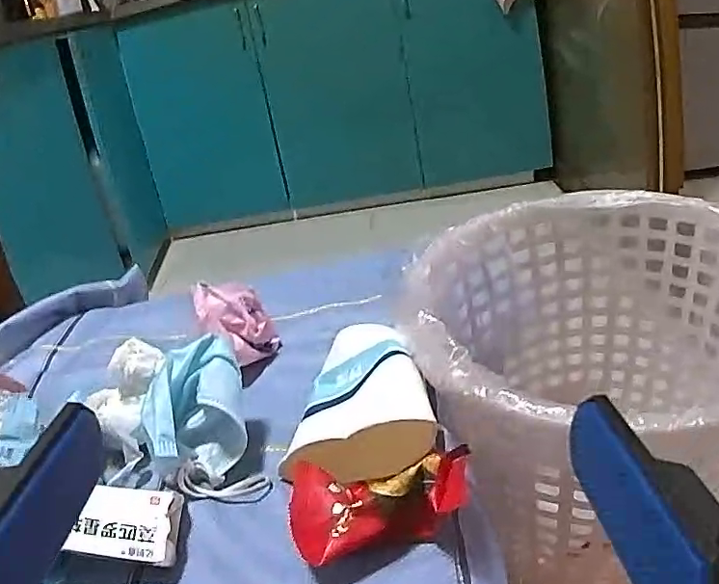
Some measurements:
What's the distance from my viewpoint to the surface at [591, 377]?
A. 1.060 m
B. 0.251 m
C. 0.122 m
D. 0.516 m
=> D
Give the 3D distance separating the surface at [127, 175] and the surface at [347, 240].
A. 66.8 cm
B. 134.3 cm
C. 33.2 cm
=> A
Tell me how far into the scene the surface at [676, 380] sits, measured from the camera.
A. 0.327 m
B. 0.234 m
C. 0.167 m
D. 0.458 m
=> D
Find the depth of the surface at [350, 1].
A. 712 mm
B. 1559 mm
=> B
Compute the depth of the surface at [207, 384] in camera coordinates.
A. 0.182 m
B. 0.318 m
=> B
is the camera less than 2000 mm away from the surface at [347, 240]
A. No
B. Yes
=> B
